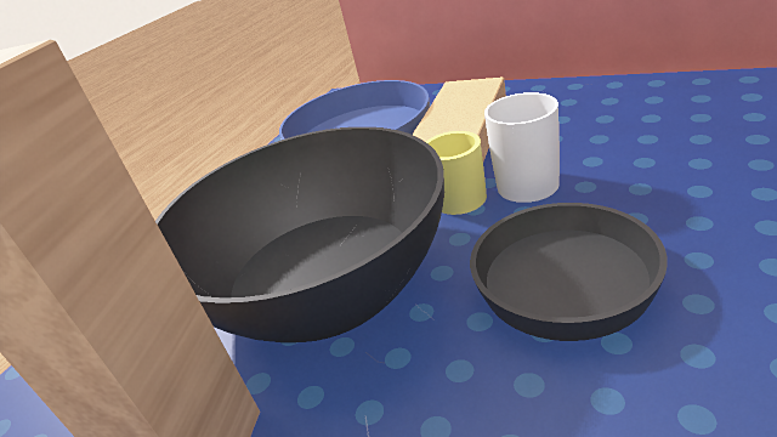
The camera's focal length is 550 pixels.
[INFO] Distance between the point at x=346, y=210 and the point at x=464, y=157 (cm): 8
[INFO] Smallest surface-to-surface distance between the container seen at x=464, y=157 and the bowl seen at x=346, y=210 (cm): 1
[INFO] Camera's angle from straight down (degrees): 57
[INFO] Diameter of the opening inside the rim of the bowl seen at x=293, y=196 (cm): 15
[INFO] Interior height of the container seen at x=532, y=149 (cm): 5
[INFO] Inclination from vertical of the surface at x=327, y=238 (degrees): 90
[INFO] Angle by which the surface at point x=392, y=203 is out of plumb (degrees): 36
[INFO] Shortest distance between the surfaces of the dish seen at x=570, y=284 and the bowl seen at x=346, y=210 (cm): 2
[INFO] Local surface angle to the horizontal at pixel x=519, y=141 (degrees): 89
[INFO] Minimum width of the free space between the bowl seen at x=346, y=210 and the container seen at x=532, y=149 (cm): 4
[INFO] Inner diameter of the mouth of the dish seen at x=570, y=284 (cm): 8
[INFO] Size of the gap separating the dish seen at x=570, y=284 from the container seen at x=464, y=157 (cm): 4
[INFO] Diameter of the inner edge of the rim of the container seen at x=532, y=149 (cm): 4
